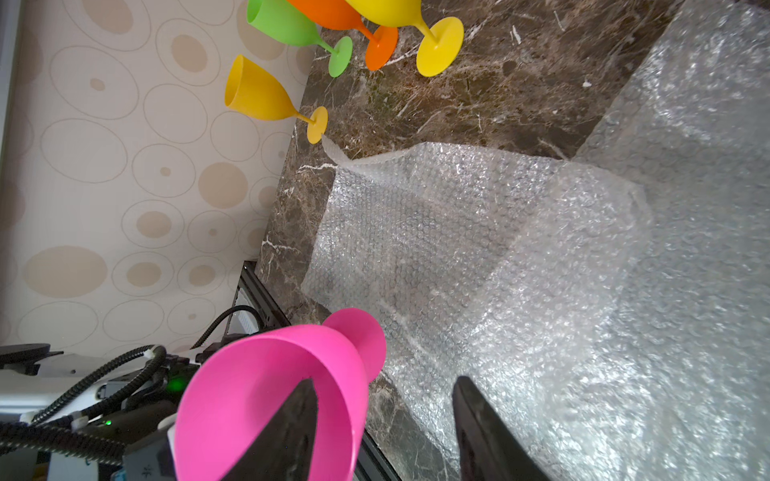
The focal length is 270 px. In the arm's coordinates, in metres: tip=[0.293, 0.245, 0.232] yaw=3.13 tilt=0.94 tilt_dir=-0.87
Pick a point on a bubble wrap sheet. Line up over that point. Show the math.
Bubble wrap sheet: pixel (576, 283)
Where the gripper would land: (536, 334)
Offset right in the image ≈ 0.035 m
Offset up in the image ≈ 0.043 m
Image right, in the arm's axes = (cos(yaw), sin(yaw)) = (cos(3.13), sin(3.13)) = (-1.000, 0.012)
Image up, in the arm's axes = (-sin(yaw), cos(yaw)) = (-0.012, -1.000)
Move = offset right * image right + offset up * image up = 0.035 * (-1.000, 0.012) + 0.043 * (-0.012, -1.000) = (-0.036, -0.043) m
New position = tip + move = (0.293, 0.245) + (-0.036, -0.043) = (0.257, 0.202) m
Length of the move = sqrt((-0.036)^2 + (-0.043)^2) = 0.056 m
Lined up before the move (within 0.02 m)? 0.056 >= 0.02, so no
